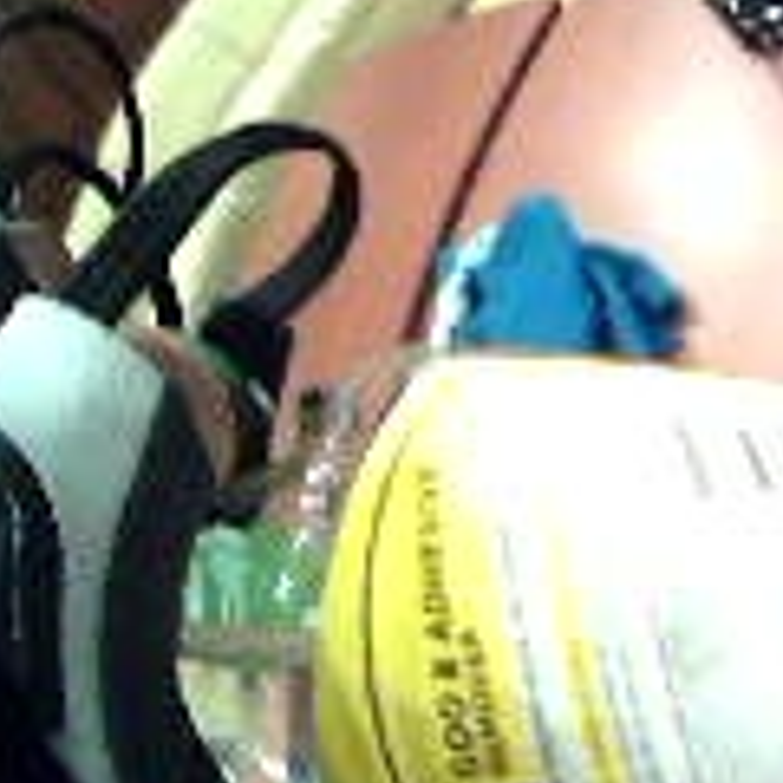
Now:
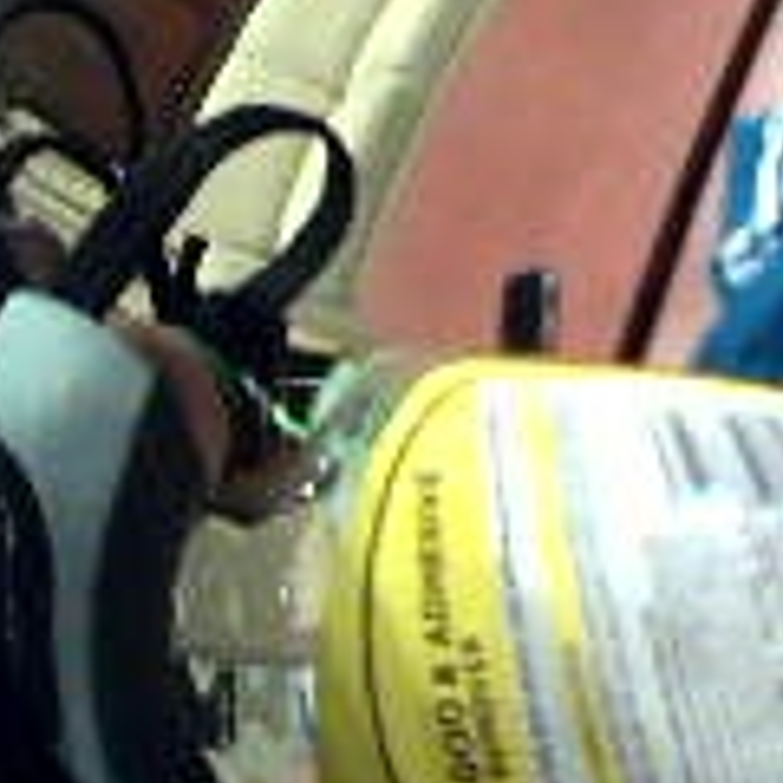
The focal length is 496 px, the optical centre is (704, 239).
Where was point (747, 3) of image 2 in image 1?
[474, 132]
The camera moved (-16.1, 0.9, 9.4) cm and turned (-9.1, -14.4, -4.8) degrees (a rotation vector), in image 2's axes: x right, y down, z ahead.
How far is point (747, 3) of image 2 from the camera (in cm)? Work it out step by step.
Match in image 1: (474, 132)
Lens distortion: too large to triangulate
Depth by eye ~ 48.0 cm
